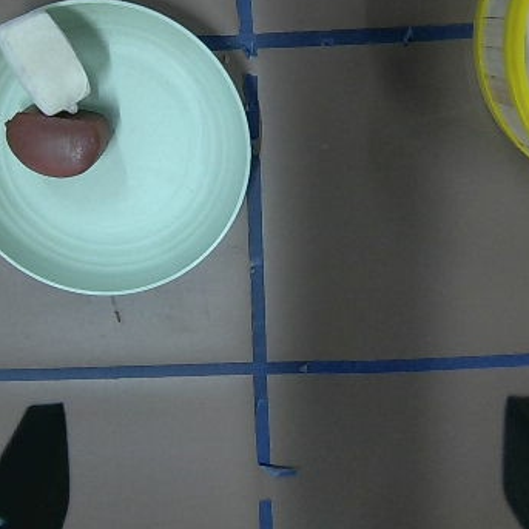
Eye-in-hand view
If this image were displayed normally, would the white bun @ <42, 64> show up on the left or right half?
(A) right (B) left
=> (B)
Does the right side of the frame lie nearer to the brown bun @ <59, 142> than the left side does?
(A) no (B) yes
=> (A)
Want the brown bun @ <59, 142> closer to the image centre? Push it from which side, right or left?
(A) left (B) right
=> (A)
